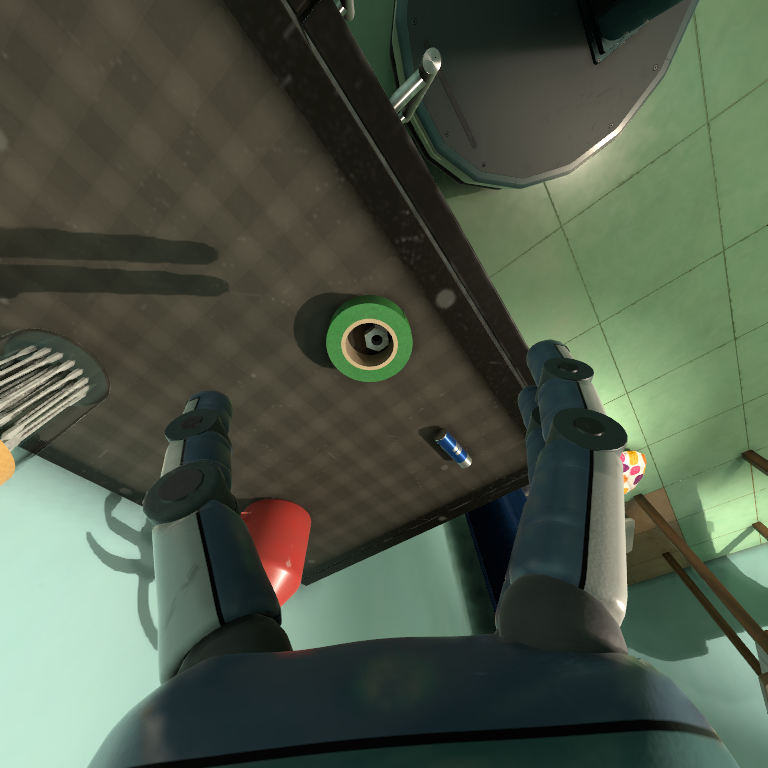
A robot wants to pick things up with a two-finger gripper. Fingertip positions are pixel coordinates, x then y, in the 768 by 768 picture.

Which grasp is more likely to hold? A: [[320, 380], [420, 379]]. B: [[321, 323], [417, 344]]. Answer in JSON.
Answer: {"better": "B", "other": "slips"}

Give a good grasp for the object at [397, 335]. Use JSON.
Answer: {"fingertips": [[315, 336], [424, 336]]}

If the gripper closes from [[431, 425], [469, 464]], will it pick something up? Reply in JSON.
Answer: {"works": true}

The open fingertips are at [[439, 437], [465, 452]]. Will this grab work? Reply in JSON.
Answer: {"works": false, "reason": "too_narrow"}

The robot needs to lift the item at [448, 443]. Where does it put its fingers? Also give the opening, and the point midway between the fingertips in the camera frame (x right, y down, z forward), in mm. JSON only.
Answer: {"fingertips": [[437, 453], [468, 436]], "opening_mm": 36, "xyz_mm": [67, 60, 296]}

